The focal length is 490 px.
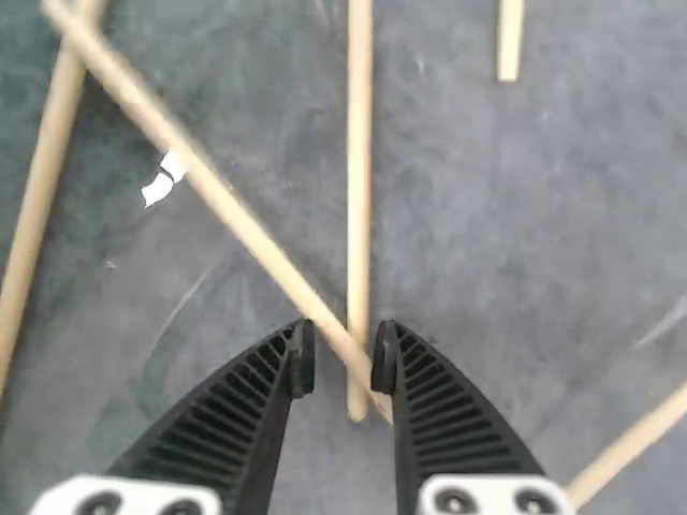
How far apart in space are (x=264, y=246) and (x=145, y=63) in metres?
0.053

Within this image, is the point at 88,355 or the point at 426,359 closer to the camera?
the point at 426,359

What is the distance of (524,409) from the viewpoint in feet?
0.470

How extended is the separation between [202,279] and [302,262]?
0.089ft

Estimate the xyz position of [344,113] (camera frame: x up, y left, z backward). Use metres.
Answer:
(0.035, -0.002, -0.125)

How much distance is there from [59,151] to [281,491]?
4.37 inches

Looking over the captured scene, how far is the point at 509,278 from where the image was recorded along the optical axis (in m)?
0.135

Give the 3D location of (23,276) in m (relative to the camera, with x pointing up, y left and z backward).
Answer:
(-0.006, 0.082, -0.127)

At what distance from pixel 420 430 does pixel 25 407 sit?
0.111 m

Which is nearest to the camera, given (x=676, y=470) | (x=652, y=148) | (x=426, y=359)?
(x=426, y=359)

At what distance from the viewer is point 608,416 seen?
145 millimetres

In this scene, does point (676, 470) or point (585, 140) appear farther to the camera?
point (676, 470)

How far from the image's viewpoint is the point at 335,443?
14.2 cm

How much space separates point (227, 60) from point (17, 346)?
9.4cm

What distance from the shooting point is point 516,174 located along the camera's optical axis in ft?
0.425

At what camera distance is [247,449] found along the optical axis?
0.286 feet

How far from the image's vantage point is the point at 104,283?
129mm

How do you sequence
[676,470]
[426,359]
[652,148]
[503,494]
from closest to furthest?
[503,494] → [426,359] → [652,148] → [676,470]

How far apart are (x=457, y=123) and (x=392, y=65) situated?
0.073 feet

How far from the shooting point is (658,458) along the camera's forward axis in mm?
149

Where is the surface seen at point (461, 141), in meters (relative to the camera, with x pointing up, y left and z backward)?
(0.029, -0.032, -0.127)

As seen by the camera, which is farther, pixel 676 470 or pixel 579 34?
pixel 676 470

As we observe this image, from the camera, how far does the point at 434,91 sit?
12.5 cm
